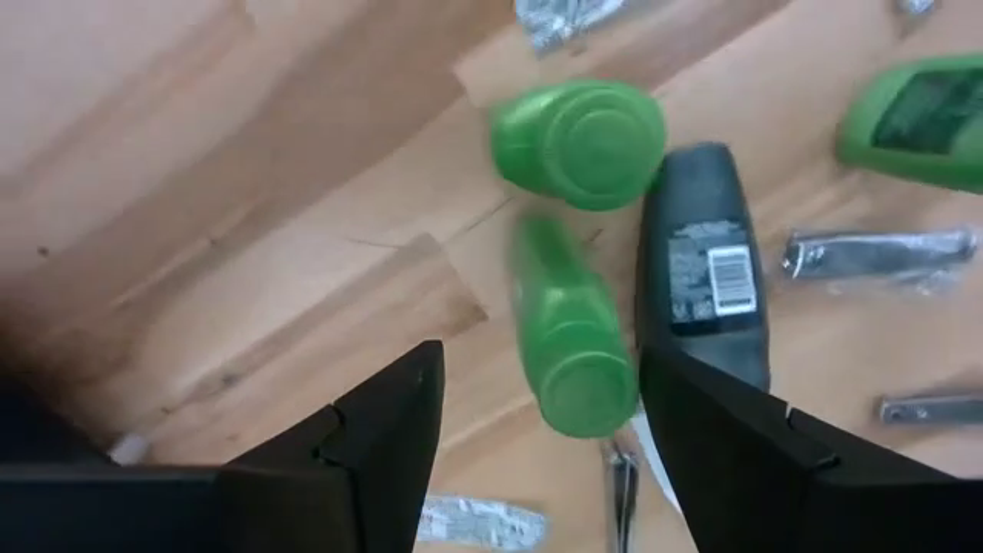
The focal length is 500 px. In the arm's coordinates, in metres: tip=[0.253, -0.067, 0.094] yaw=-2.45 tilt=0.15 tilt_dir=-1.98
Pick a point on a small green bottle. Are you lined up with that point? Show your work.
Small green bottle: pixel (910, 137)
Going straight down, the gripper lands at: (540, 367)
Error right in the image ≈ 0.125 m
Error up in the image ≈ 0.049 m
Image right, in the arm's axes = (cos(yaw), sin(yaw)) = (cos(-2.45), sin(-2.45)) = (-0.770, -0.638)
Image up, in the arm's axes = (-sin(yaw), cos(yaw)) = (0.638, -0.770)
Move = error right * image right + error up * image up = 0.125 * (-0.770, -0.638) + 0.049 * (0.638, -0.770) = (-0.065, -0.117) m
Goal = tip + move = (0.253, -0.067) + (-0.065, -0.117) = (0.188, -0.184) m
Length of the move = sqrt((-0.065)^2 + (-0.117)^2) = 0.134 m
Lined up (within 0.02 m)? 0.134 >= 0.02, so no
